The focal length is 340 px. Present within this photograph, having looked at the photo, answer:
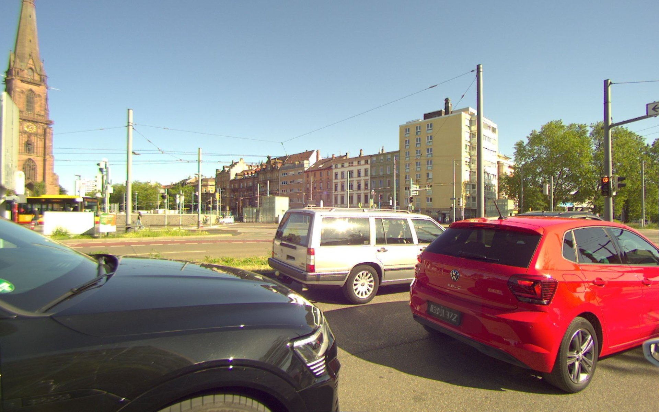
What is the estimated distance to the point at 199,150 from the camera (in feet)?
102

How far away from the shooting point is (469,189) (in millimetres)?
74643

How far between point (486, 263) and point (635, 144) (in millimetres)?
92718

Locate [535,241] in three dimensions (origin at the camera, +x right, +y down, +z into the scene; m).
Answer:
(1.82, 0.29, 3.01)

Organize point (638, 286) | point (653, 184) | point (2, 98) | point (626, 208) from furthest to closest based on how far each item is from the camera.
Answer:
point (626, 208) → point (653, 184) → point (2, 98) → point (638, 286)

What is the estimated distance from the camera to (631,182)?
6174 centimetres

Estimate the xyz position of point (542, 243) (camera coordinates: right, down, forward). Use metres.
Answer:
(1.85, 0.30, 2.98)

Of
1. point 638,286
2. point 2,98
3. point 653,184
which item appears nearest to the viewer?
point 638,286

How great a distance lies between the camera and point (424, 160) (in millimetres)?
77612

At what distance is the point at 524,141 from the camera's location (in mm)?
72094

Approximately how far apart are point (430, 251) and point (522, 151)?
258 ft

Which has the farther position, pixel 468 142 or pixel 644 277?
pixel 468 142

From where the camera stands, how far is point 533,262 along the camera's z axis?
2879mm

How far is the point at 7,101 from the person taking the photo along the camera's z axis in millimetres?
6350

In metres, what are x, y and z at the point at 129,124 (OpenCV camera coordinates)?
(-11.90, -4.73, 19.83)

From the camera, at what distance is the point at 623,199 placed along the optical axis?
71.7 m

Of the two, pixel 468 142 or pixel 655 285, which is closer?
pixel 655 285

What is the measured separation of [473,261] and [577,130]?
8293 centimetres

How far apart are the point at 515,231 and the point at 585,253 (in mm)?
1198

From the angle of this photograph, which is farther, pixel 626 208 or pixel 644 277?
pixel 626 208

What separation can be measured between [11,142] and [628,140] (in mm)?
89077

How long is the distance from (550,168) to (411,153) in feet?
92.2

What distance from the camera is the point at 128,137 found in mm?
19809
